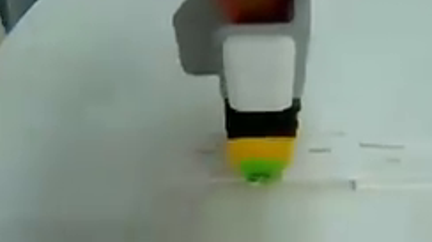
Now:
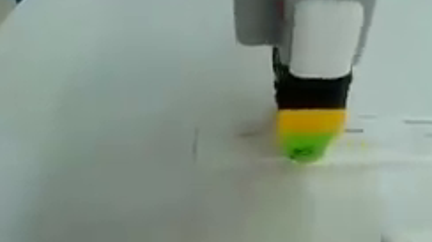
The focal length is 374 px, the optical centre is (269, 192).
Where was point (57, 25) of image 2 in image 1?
[89, 18]
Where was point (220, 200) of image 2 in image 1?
[275, 220]
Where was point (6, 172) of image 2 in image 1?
[41, 174]
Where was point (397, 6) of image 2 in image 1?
out of view
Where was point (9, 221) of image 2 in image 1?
[48, 229]
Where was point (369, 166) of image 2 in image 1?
[414, 193]
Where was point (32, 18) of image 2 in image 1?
[60, 8]
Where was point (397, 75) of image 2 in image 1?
out of view
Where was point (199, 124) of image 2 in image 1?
hidden
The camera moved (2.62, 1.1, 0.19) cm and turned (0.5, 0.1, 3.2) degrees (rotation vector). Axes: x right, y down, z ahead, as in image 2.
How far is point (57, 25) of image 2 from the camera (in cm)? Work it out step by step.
In image 1: (89, 18)
Lens distortion: too large to triangulate
Depth by eye: about 28.9 cm
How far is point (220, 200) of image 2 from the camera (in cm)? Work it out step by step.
In image 1: (275, 220)
Lens distortion: small
Without the rotation = (275, 220) rotated by (-0.5, -0.1, -3.2) degrees = (276, 223)
Shift in x = 276 - 220 = 56 px
Pixels from centre = 276 - 269 = 7 px
Depth = (focal length * move right - pixels from centre * move ahead) / shift = (374 * 2.62 - 7 * 0.19) / 56 = (979.88 - 1.33) / 56 = 978.55 / 56 = 17.5 cm
